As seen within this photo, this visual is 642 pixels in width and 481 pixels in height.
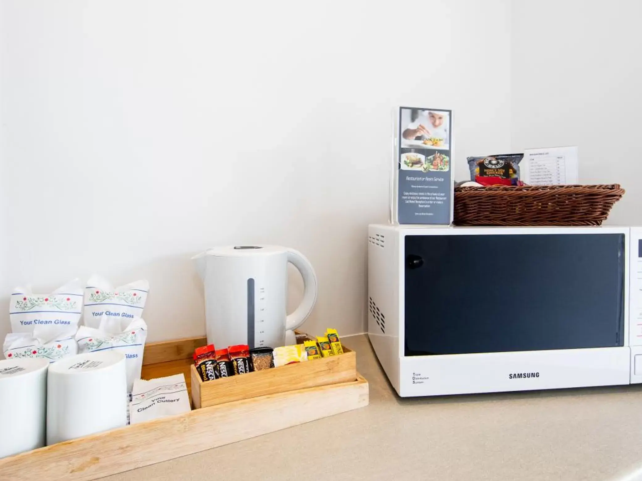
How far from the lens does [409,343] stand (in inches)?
28.1

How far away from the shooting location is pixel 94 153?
87 cm

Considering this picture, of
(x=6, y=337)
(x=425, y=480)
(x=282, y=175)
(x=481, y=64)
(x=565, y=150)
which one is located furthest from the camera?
(x=481, y=64)

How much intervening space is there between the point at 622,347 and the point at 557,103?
29.3 inches

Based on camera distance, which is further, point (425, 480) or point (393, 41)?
point (393, 41)

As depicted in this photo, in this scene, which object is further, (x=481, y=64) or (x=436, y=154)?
(x=481, y=64)

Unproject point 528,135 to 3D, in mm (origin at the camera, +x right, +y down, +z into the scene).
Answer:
(639, -325, 1233)

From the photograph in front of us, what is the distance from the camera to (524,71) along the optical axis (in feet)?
4.06

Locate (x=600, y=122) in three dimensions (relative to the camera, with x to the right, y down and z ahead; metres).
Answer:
(0.73, -0.31, 1.03)

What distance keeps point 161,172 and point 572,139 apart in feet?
3.45

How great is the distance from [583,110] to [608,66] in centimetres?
12

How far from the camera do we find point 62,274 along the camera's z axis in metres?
0.87

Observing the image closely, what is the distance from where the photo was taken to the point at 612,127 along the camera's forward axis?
100cm

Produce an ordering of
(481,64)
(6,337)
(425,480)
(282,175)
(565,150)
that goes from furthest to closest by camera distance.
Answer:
1. (481,64)
2. (282,175)
3. (565,150)
4. (6,337)
5. (425,480)

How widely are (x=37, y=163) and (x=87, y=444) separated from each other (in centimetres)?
54

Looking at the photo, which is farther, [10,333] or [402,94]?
[402,94]

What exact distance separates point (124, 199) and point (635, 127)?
1.17 meters

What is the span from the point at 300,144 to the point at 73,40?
474mm

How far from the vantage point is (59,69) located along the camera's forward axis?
2.76 ft

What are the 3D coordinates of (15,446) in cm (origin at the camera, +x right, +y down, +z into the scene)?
(-35, 24, 55)

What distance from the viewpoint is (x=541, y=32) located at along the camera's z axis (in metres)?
1.18

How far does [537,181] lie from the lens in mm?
890

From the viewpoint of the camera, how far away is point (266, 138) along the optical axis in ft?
3.27
